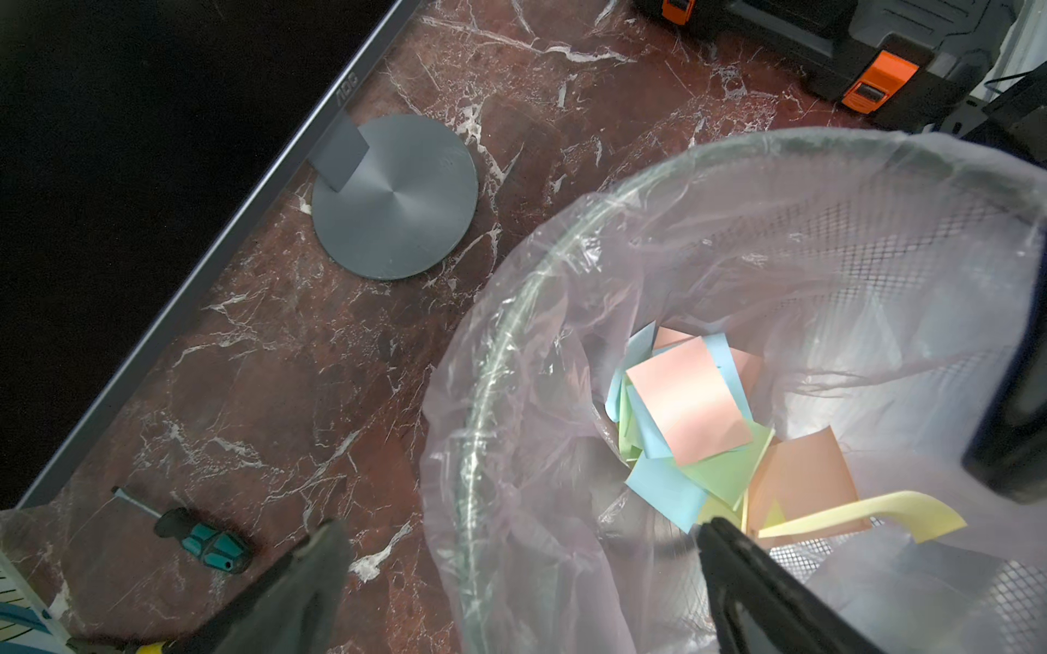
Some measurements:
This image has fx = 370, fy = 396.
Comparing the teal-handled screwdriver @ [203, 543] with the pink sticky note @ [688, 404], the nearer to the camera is the pink sticky note.
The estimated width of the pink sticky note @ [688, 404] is 5.4 centimetres.
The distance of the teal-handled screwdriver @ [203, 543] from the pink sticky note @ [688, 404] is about 45.5 centimetres.
